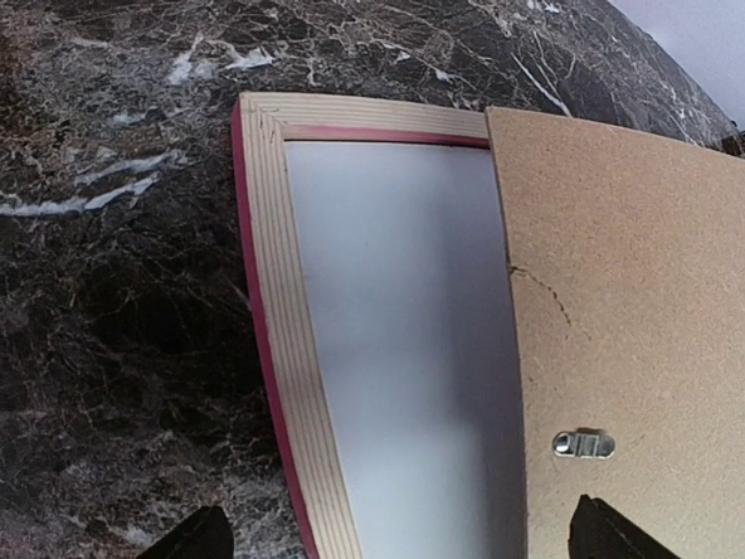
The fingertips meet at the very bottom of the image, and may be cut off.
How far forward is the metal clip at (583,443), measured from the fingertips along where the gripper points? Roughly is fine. The metal clip at (583,443): 4 cm.
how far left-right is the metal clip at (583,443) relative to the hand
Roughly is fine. Around 6 cm to the right.
